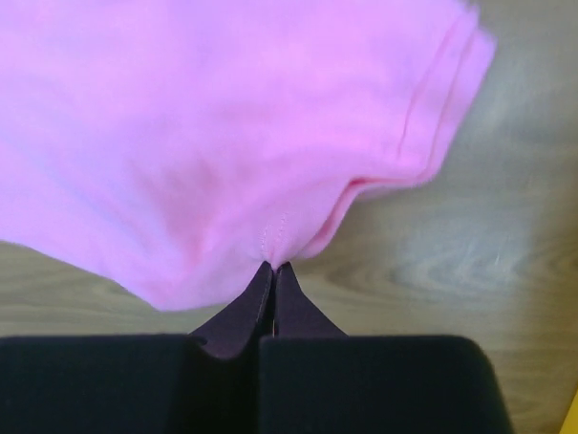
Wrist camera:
- How far from the camera would you say the point at (289, 280) is?
- 12.2cm
- Can you tell how far the point at (122, 63) is from the camera?
- 17.4cm
- Depth estimate for the point at (451, 298), please.
- 18.3cm
